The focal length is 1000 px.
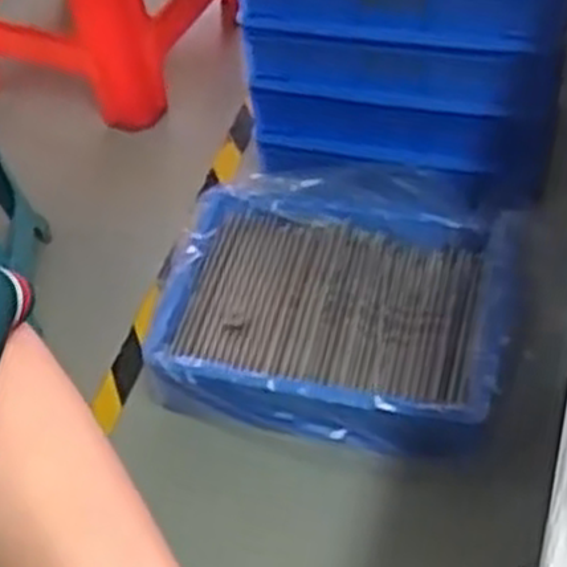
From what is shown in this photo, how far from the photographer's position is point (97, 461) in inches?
13.43

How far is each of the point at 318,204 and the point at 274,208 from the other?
0.195ft

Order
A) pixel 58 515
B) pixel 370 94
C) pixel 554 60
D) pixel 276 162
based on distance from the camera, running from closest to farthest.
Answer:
1. pixel 58 515
2. pixel 554 60
3. pixel 370 94
4. pixel 276 162

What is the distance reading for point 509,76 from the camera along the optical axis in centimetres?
123.5

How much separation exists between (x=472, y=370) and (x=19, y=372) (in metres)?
0.838

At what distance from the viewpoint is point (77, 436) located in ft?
1.135

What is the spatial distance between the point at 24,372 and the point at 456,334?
3.024 ft

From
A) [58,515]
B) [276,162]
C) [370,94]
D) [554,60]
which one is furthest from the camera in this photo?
[276,162]

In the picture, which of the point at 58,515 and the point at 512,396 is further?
the point at 512,396

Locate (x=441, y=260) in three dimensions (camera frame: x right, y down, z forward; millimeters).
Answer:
(204, -31, 1309)

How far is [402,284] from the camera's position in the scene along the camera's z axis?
129.6 centimetres

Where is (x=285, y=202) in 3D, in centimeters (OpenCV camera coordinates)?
(0.2, -11.1, 134.8)

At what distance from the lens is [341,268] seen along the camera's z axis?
130.6 centimetres

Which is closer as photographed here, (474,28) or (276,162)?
(474,28)

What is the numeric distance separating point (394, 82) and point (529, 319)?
1.144 ft

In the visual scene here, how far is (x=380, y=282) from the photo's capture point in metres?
1.292

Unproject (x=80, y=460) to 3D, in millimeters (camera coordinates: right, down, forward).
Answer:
(-69, 60, 338)

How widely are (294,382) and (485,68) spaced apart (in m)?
0.454

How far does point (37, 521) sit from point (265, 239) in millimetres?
1048

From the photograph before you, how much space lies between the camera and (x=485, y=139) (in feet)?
4.308

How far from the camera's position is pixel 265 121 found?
1440mm

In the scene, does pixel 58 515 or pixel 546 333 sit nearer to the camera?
pixel 58 515

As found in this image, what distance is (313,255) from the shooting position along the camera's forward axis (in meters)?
1.334
